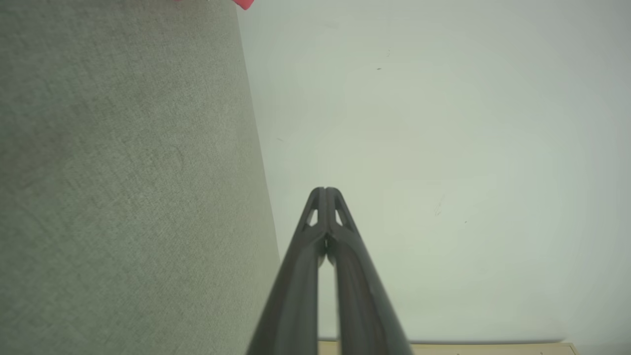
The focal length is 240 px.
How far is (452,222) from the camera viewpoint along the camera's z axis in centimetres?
61.8

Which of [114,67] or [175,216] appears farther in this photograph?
[175,216]

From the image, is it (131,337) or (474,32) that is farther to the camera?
(474,32)

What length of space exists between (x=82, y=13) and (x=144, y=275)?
6.26 inches

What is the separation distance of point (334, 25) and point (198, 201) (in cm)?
43.7

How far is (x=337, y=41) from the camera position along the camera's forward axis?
47.5 cm

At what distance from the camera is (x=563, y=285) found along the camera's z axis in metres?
0.673

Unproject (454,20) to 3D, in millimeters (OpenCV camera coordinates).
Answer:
(262, -319, 436)

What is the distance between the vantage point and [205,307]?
0.800 feet

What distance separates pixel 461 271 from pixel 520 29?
60.7cm

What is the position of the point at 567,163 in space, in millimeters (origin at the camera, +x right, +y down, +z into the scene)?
(586, -57, 524)

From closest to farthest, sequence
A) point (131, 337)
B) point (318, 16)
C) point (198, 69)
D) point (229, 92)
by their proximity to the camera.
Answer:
point (131, 337), point (198, 69), point (229, 92), point (318, 16)

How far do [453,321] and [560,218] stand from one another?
1.501 ft

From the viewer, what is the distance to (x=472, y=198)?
58.5 cm

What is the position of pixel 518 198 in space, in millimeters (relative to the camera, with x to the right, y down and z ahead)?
(502, 26, 572)

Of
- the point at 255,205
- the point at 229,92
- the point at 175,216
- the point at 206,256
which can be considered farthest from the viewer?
the point at 255,205

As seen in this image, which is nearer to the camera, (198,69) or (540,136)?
(198,69)

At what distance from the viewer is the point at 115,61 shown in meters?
0.131

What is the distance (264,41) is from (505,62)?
49.0 centimetres

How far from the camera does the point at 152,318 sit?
0.170m

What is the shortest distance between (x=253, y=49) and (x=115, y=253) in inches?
19.39

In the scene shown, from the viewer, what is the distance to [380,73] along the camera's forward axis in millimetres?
489

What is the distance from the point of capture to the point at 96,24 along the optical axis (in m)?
0.118
